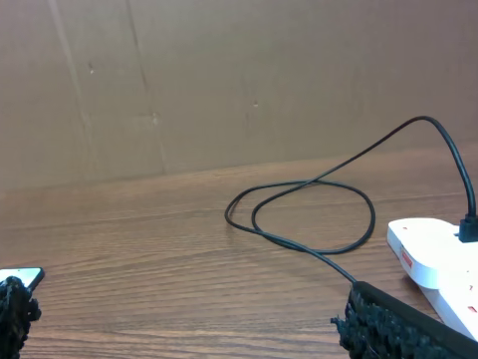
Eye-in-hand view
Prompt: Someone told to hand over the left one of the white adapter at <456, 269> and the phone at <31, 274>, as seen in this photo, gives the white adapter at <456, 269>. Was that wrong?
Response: yes

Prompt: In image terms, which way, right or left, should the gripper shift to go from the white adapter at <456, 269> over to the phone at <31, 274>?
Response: left

